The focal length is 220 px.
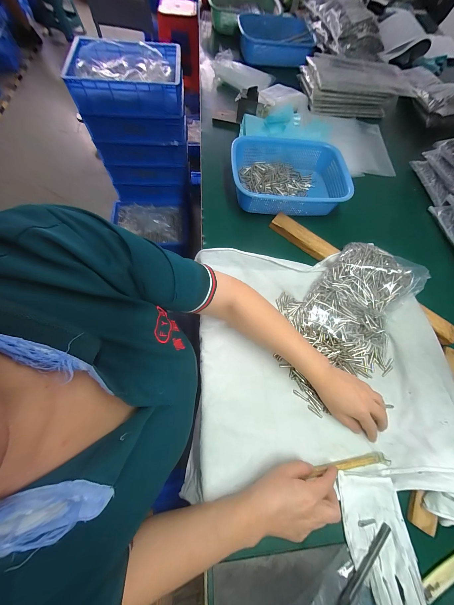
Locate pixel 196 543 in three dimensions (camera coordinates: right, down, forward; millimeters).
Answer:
(-38, 297, 266)

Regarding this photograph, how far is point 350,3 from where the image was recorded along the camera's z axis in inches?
30.54

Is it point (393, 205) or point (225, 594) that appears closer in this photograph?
point (225, 594)

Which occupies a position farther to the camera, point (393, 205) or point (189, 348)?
point (393, 205)

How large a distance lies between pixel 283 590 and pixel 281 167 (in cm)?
82.2

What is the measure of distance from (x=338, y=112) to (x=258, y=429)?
99.5 centimetres

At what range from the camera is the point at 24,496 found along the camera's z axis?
0.139 meters

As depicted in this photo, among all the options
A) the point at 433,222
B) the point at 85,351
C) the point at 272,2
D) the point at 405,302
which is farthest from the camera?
the point at 272,2

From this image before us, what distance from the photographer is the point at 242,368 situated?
39.2 centimetres

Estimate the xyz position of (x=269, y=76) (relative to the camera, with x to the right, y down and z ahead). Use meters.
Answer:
(0.146, -0.781, 0.743)

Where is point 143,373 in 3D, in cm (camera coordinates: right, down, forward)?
(-8.9, 7.6, 23.1)

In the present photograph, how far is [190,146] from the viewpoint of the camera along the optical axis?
1.557 metres

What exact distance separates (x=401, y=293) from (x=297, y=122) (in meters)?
0.589

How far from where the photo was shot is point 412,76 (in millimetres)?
868

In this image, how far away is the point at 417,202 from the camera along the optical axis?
62.2 cm

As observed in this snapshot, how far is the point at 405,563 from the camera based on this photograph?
0.997ft

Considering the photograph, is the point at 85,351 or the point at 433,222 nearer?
the point at 85,351

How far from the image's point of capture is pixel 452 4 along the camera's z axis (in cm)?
112.8

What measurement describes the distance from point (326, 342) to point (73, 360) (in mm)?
409

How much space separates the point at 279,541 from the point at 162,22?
2.887 meters

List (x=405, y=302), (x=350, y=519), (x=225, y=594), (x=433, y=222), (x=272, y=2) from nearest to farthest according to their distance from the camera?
(x=225, y=594)
(x=350, y=519)
(x=405, y=302)
(x=433, y=222)
(x=272, y=2)

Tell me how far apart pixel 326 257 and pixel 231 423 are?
1.303ft

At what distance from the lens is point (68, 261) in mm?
176
